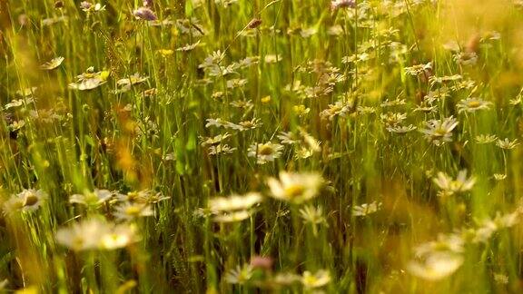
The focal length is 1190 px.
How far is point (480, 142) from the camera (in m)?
1.20
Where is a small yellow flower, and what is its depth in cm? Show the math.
Pixel: (295, 187)
Edge pixels: (269, 188), (320, 185)
Apparent size = sqrt((320 - 269)^2 + (188 - 185)^2) = 51 px
Real size ≈ 4.0 cm
Distance from the camera = focal length * real size / apparent size = 1190 * 4.0 / 51 = 93.3 cm
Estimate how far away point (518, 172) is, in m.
1.18
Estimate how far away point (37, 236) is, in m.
1.19
